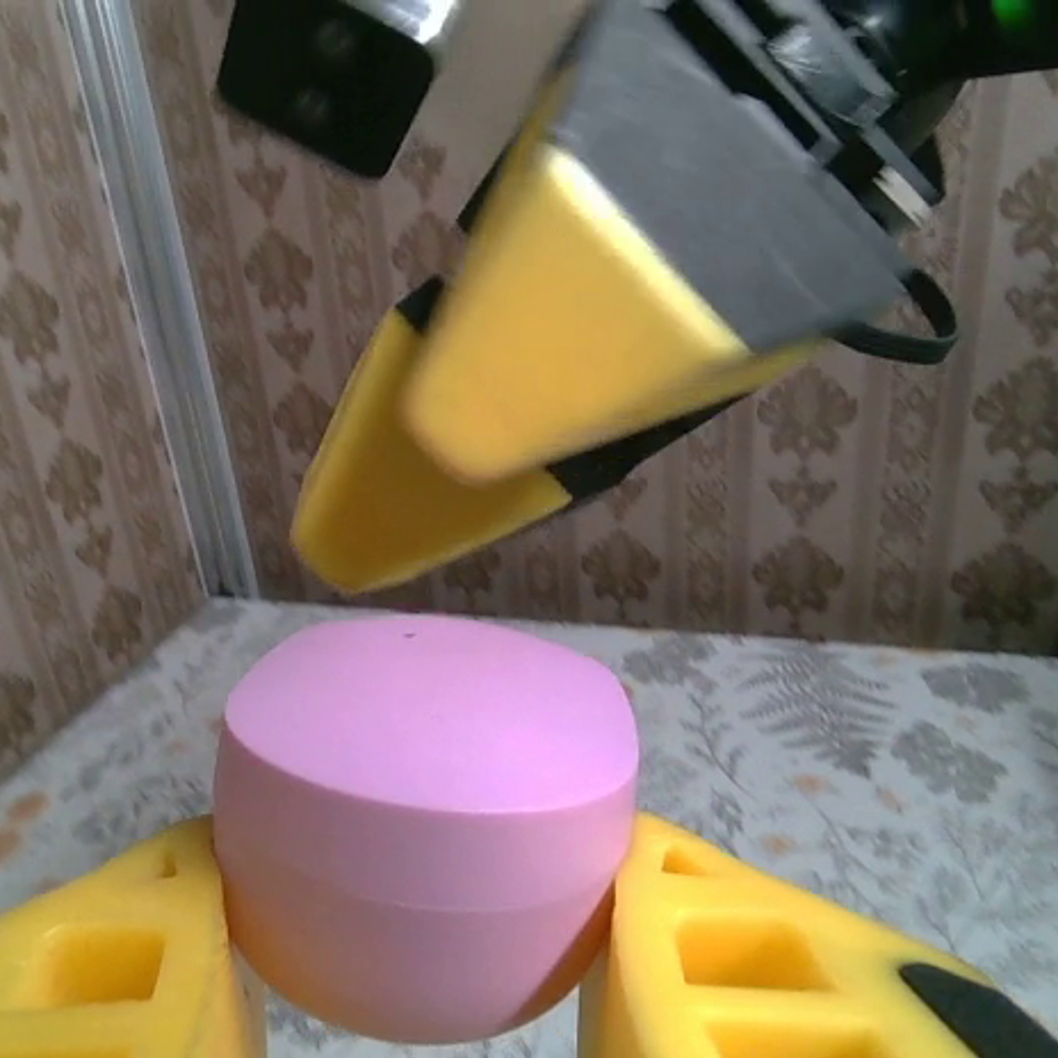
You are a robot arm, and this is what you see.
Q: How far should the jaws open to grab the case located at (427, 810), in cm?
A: 3.6 cm
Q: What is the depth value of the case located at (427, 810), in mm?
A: 66 mm
